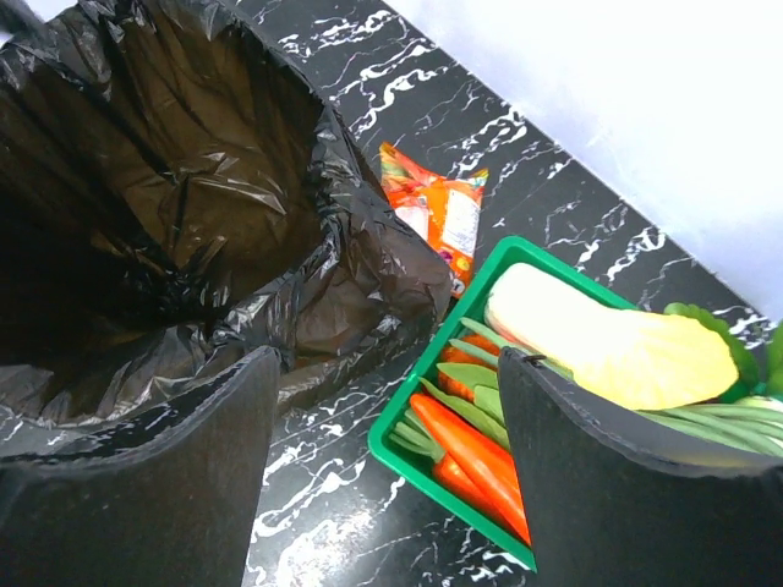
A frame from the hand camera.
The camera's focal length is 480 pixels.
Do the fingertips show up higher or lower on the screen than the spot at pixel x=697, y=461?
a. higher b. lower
a. higher
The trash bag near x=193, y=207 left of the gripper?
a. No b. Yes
b. Yes
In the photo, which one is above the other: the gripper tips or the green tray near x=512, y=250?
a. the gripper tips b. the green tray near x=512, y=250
b. the green tray near x=512, y=250
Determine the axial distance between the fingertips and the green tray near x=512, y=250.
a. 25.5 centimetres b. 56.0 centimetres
a. 25.5 centimetres
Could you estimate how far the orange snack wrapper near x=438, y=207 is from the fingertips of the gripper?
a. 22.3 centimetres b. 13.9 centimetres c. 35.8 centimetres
c. 35.8 centimetres
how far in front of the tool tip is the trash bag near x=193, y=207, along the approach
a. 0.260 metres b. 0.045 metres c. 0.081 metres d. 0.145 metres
a. 0.260 metres
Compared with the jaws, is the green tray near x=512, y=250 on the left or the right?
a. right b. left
a. right
